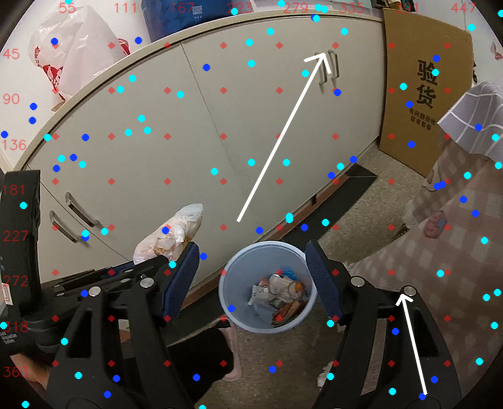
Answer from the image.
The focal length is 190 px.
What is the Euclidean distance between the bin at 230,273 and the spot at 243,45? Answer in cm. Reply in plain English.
In the real scene, the bin at 230,273 and the spot at 243,45 are separated by 56.1 centimeters, point to point.
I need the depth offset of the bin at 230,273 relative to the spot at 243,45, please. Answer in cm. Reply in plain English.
The camera's distance to the bin at 230,273 is greater than its distance to the spot at 243,45 by 19.1 centimeters.
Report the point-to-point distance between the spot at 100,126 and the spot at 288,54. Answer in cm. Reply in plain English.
The spot at 288,54 lies at a distance from the spot at 100,126 of about 43.9 centimeters.
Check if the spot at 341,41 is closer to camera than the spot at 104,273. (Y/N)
N
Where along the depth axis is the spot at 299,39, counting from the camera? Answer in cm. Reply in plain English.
In camera coordinates, the spot at 299,39 has a depth of 36.1 centimeters.
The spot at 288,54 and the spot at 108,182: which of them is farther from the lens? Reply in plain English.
Of the pair the spot at 288,54 and the spot at 108,182, the one farther out is the spot at 288,54.
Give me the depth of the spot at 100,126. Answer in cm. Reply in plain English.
The distance from the camera to the spot at 100,126 comes out to 24.7 centimeters.
